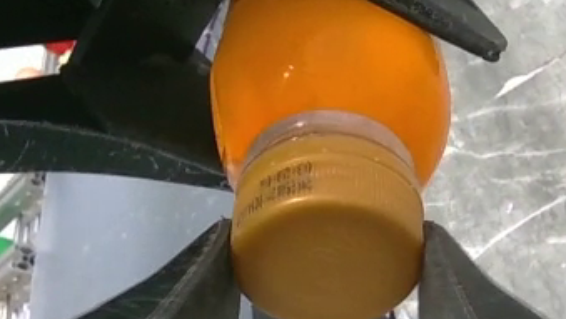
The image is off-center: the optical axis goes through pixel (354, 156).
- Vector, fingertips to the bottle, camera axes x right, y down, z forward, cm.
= (0.1, -3.0, -0.9)
